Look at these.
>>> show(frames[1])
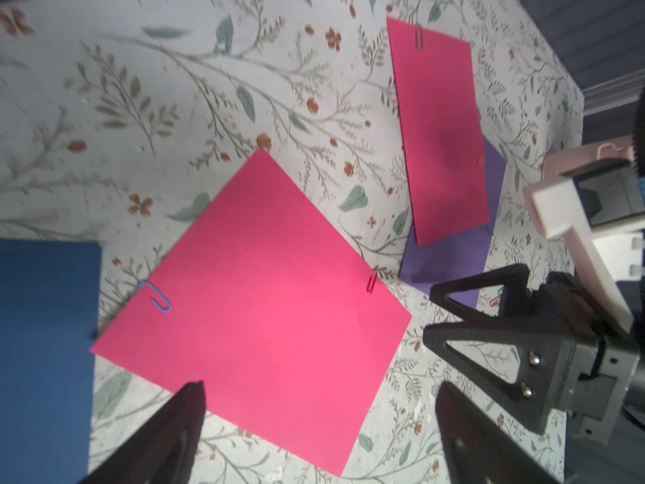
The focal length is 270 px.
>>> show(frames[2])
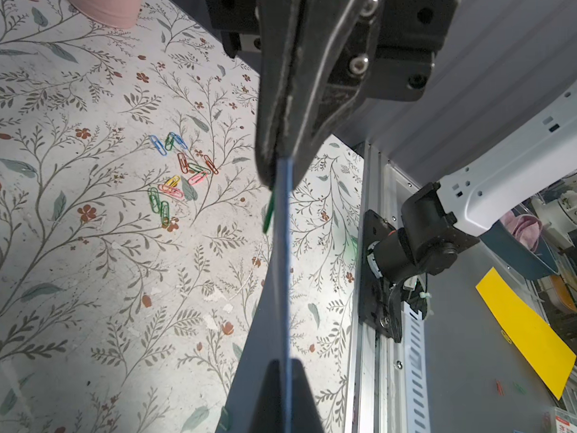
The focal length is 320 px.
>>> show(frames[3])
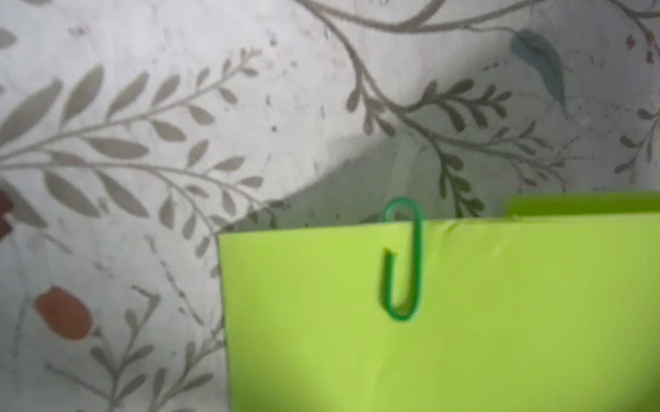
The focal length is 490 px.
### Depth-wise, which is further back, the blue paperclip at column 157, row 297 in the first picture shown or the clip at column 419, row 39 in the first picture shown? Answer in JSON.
{"value": "clip"}

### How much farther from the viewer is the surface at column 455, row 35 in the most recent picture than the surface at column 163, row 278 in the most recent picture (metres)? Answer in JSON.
{"value_m": 0.033}

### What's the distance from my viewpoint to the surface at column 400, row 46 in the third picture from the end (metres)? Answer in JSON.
{"value_m": 0.271}

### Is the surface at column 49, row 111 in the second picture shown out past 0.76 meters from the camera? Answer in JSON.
{"value": false}

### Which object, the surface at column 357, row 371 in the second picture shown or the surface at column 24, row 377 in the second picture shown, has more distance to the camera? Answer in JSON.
{"value": "surface at column 357, row 371 in the second picture shown"}

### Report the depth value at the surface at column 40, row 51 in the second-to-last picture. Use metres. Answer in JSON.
{"value_m": 0.342}

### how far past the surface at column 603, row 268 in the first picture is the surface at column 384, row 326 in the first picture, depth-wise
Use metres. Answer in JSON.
{"value_m": 0.100}

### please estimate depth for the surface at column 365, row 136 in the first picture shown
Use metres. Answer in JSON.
{"value_m": 0.247}

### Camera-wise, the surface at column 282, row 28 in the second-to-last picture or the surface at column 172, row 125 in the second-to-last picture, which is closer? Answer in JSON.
{"value": "surface at column 282, row 28 in the second-to-last picture"}

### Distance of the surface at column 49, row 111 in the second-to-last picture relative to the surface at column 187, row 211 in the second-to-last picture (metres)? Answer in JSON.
{"value_m": 0.166}

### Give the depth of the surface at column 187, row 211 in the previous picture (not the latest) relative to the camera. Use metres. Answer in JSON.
{"value_m": 0.356}

